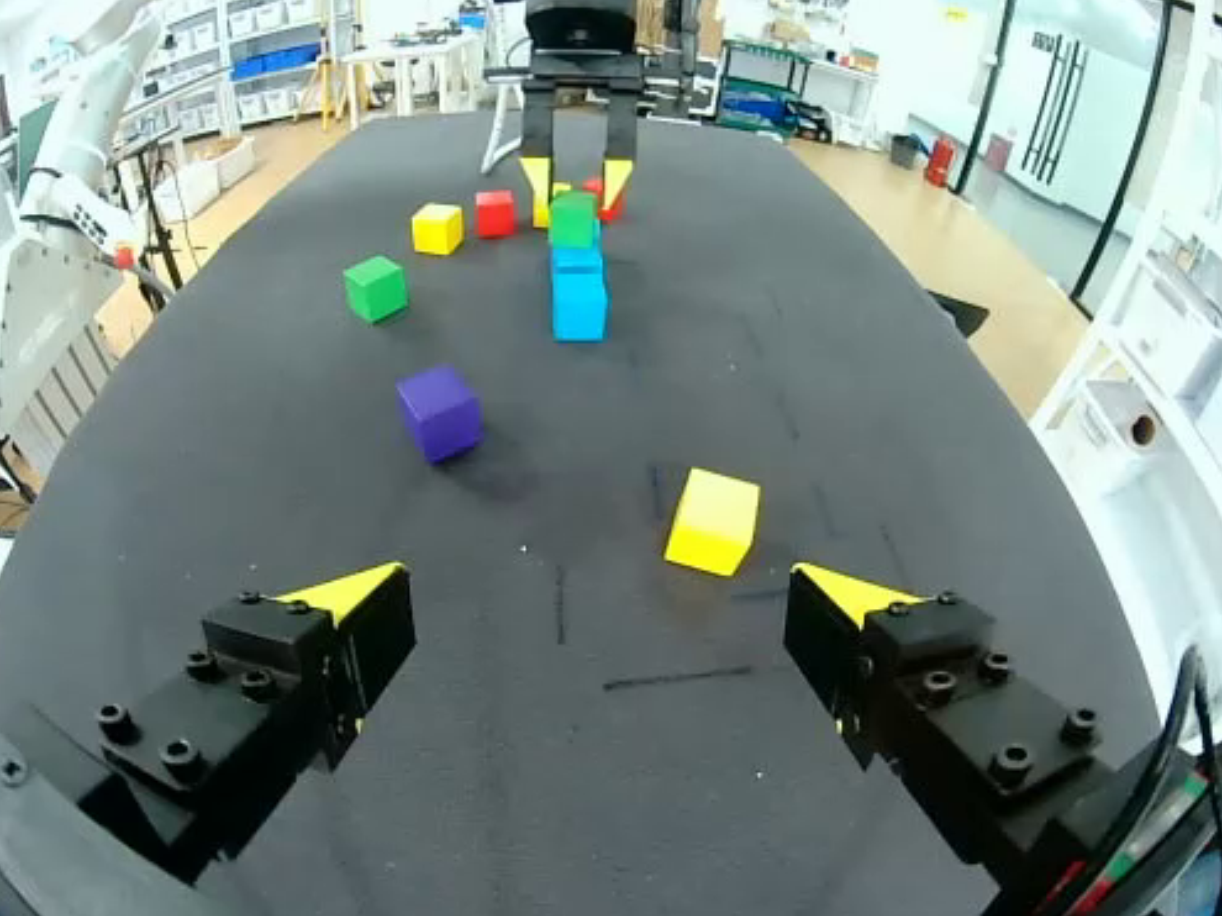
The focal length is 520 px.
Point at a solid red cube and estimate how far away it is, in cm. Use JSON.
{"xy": [494, 208], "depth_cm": 39.6}
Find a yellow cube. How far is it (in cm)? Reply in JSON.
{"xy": [714, 519], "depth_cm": 19.4}
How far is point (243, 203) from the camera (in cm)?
210.8
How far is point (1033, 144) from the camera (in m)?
2.81
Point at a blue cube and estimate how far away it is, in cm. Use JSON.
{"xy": [578, 290], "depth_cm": 30.6}
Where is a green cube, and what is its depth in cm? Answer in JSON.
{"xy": [374, 285], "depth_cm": 29.7}
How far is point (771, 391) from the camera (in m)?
0.30
